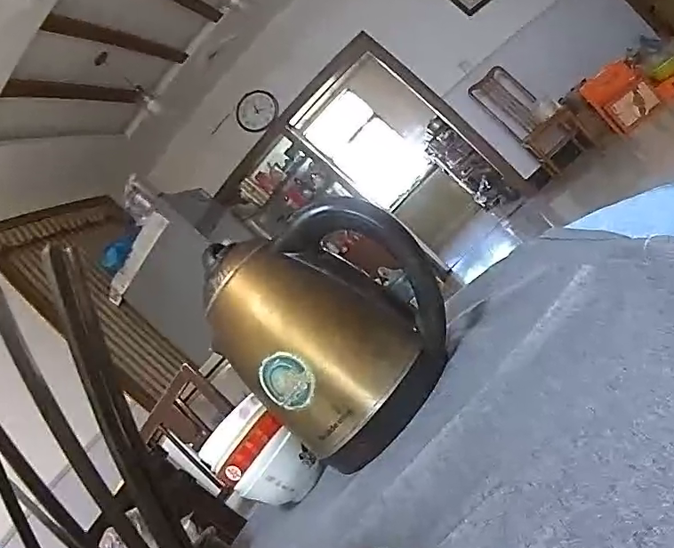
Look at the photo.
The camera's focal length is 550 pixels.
Input: depth from camera for pixel (x=107, y=149)
Answer in feet. Answer in JSON.
Output: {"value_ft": 13.0}
Input: Pixel (x=653, y=213) closer than pixel (x=266, y=65)? Answer in JSON.
Output: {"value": true}
Input: what is distance of pixel (x=156, y=166) to the camera
Answer in feet. Answer in JSON.
Output: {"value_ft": 16.2}
